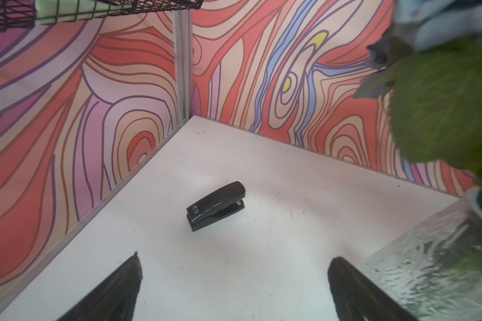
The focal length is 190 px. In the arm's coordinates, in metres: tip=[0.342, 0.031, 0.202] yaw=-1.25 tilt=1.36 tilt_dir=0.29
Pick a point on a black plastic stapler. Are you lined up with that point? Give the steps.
Black plastic stapler: at (216, 205)
Spot straight below the gripper: below the picture
Error right in the picture ≈ -0.004 m
Error up in the picture ≈ 0.149 m
Picture right, in the arm's axes = (cos(yaw), sin(yaw)) = (cos(-1.25), sin(-1.25)) = (0.315, -0.949)
Picture up, in the arm's axes = (-sin(yaw), cos(yaw)) = (0.949, 0.315)
Move = error right · picture right + error up · picture up = -0.004 · (0.315, -0.949) + 0.149 · (0.949, 0.315) = (0.140, 0.051) m
Goal = tip + move = (0.342, 0.031) + (0.140, 0.051) = (0.482, 0.082) m
Length of the move = √(0.140² + 0.051²) = 0.149 m
Lined up (within 0.02 m)? 0.149 ≥ 0.02, so no
